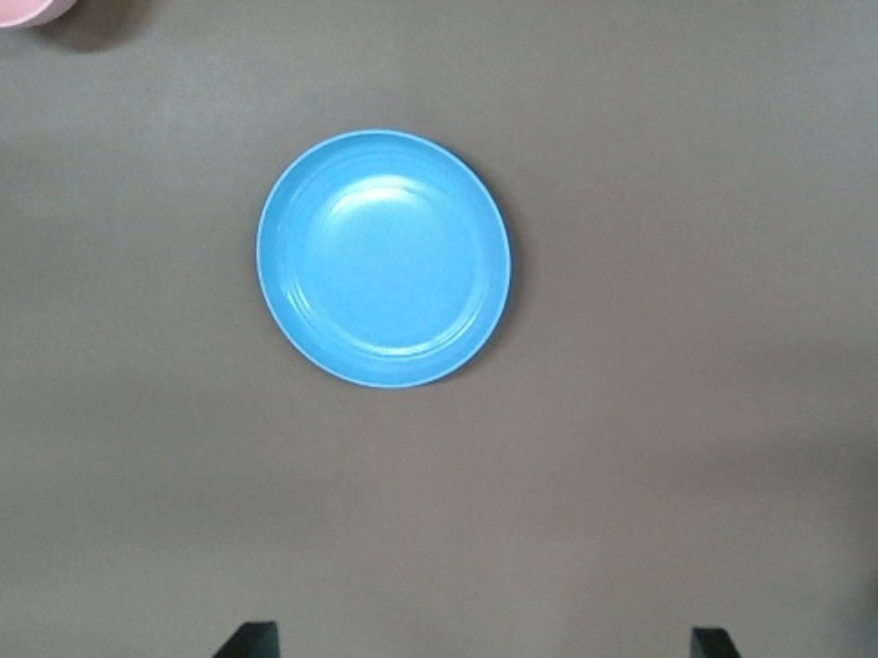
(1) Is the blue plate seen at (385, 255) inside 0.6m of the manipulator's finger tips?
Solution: yes
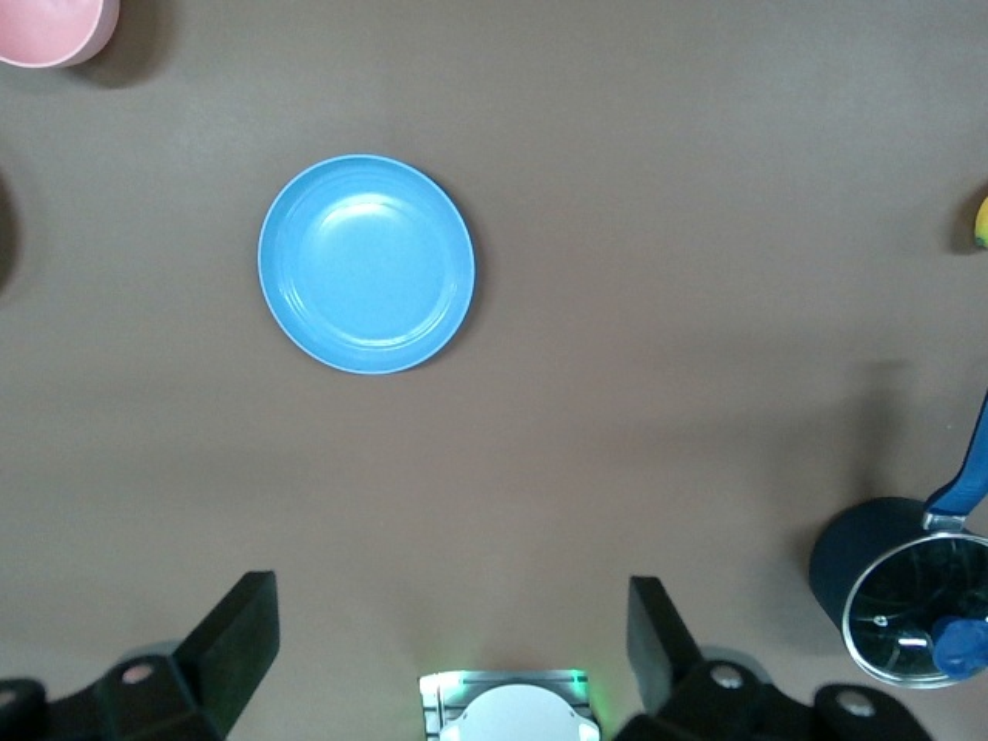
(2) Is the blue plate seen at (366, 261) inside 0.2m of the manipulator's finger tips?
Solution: no
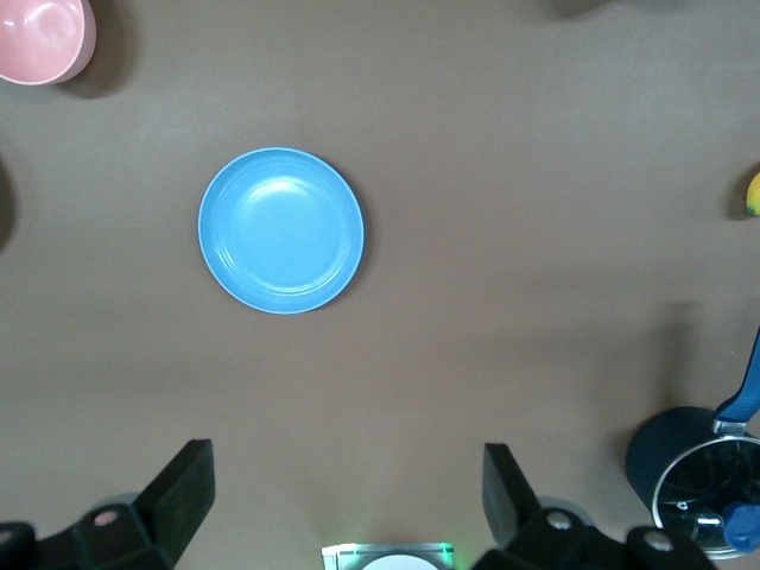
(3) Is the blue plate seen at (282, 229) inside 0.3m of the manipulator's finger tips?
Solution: no
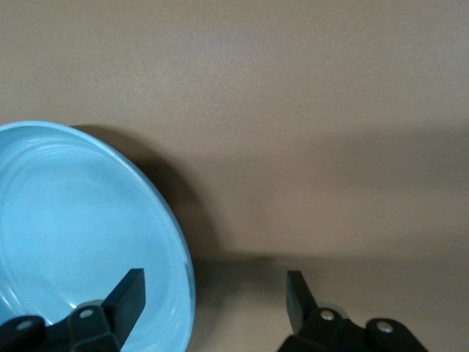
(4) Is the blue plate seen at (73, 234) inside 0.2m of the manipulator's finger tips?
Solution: yes
